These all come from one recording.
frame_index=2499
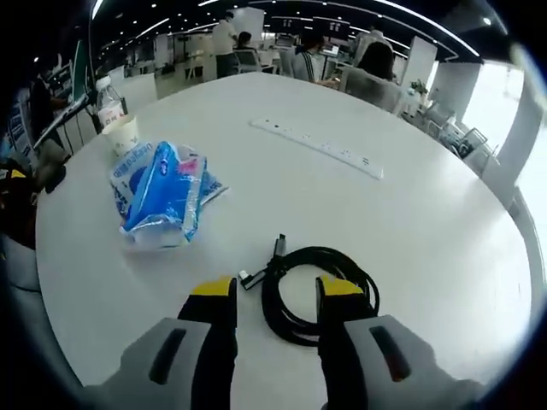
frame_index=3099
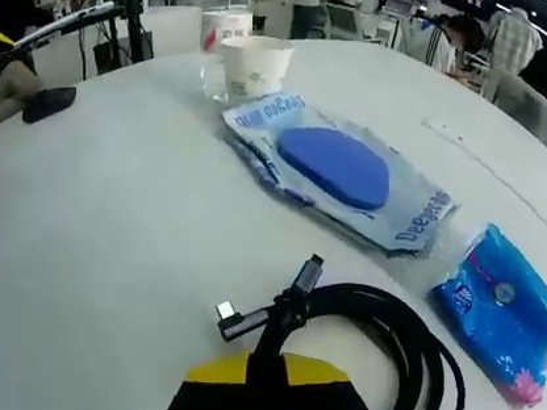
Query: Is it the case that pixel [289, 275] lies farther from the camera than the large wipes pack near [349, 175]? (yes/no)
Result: no
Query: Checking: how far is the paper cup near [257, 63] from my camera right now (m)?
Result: That's 0.239 m.
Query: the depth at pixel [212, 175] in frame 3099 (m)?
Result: It's roughly 0.217 m from the lens.
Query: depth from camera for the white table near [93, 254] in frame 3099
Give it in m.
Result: Roughly 0.152 m.
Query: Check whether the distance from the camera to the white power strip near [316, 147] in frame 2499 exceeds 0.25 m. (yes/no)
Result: yes
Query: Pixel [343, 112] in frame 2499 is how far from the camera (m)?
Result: Roughly 0.484 m.
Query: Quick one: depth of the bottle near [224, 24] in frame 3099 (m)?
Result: Depth: 0.249 m.
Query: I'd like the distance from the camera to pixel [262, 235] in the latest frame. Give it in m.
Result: Estimated at 0.178 m.
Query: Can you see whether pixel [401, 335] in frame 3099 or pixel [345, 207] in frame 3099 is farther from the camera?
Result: I think pixel [345, 207] in frame 3099.
